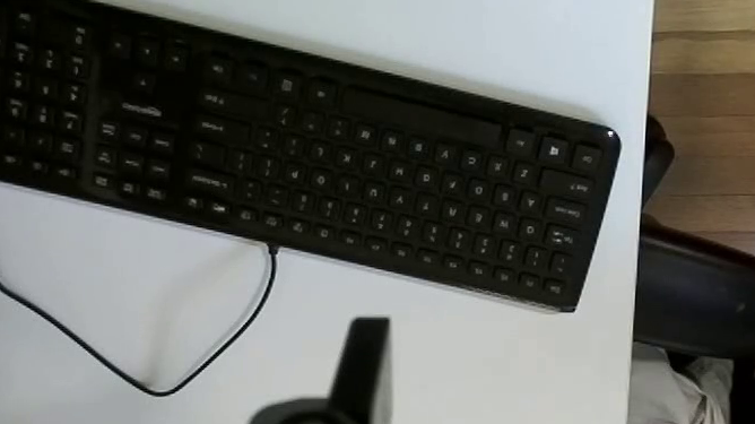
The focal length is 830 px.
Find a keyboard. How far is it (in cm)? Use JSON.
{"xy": [147, 114], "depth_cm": 57.5}
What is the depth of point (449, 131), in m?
0.574
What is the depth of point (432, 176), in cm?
58.2
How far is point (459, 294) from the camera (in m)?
0.623
